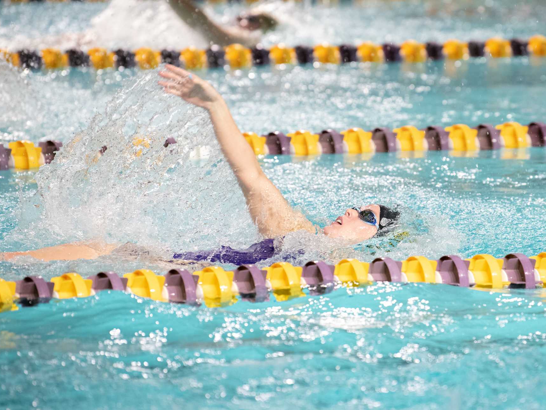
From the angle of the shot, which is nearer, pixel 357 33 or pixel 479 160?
pixel 479 160

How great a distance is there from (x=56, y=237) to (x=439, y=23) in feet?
48.8

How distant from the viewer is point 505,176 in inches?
371

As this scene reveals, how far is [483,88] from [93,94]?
11.4ft

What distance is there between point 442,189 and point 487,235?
1.51 meters

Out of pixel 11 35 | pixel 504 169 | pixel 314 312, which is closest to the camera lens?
pixel 314 312

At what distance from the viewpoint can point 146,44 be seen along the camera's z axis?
16.9m

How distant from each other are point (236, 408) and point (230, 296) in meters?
1.43

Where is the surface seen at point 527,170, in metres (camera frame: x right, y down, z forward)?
(1.56, -0.21, 9.65)

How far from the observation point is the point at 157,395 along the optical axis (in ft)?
14.3

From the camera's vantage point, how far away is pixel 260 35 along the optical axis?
18.3 m

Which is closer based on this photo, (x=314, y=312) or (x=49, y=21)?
(x=314, y=312)

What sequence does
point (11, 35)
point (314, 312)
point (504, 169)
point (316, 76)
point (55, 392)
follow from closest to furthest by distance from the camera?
point (55, 392), point (314, 312), point (504, 169), point (316, 76), point (11, 35)

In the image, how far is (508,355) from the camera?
490cm

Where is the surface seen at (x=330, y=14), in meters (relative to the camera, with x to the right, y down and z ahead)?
(0.83, -2.74, 22.68)

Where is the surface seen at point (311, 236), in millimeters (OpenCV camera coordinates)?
(158, 127, 6424)

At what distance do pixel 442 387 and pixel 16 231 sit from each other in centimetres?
304

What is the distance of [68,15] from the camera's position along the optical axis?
2128cm

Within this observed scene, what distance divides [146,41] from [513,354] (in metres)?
12.6

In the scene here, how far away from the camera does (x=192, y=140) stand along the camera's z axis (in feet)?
23.3

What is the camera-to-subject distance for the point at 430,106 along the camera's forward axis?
1294 centimetres

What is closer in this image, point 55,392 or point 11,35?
point 55,392

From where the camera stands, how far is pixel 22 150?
32.0ft
